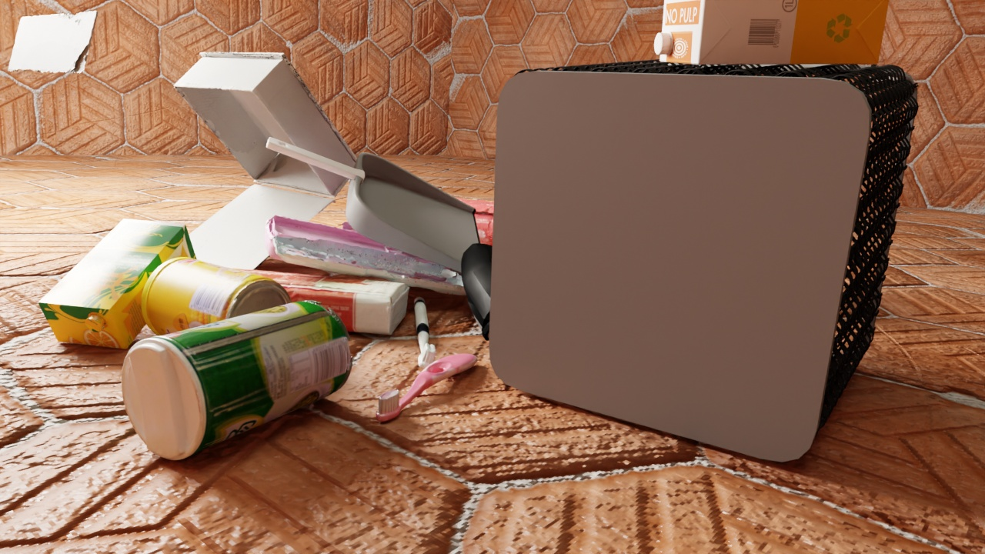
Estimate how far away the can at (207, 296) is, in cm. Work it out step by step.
Edges: (142, 316), (278, 282)
Physical size parallel to the image plane: about 10.8 cm
Size in the image = sqrt((278 - 142)^2 + (316 - 282)^2) = 140 px
Focal length: about 710 px
Depth = focal length * physical size / size in the image = 710 * 10.8 / 140 = 54.8 cm
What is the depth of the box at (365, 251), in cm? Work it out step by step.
Edges: (268, 240), (461, 277)
Physical size parallel to the image plane: about 20.4 cm
Size in the image = sqrt((461 - 268)^2 + (277 - 240)^2) = 197 px
Depth = focal length * physical size / size in the image = 710 * 20.4 / 197 = 73.5 cm
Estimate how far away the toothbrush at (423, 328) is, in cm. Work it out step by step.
Edges: (421, 297), (425, 367)
Physical size parallel to the image plane: about 6.1 cm
Size in the image = sqrt((425 - 421)^2 + (367 - 297)^2) = 70 px
Depth = focal length * physical size / size in the image = 710 * 6.1 / 70 = 61.9 cm
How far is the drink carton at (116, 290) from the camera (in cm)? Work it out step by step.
Edges: (64, 342), (182, 224)
Physical size parallel to the image plane: about 13.6 cm
Size in the image = sqrt((182 - 64)^2 + (342 - 224)^2) = 167 px
Depth = focal length * physical size / size in the image = 710 * 13.6 / 167 = 57.8 cm
